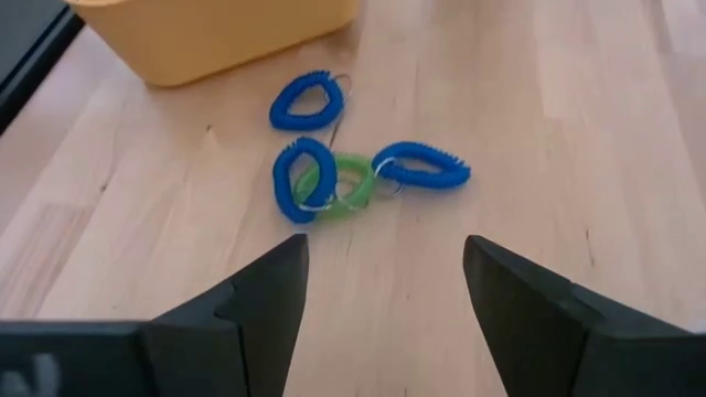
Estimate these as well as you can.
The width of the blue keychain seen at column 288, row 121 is 5 centimetres.
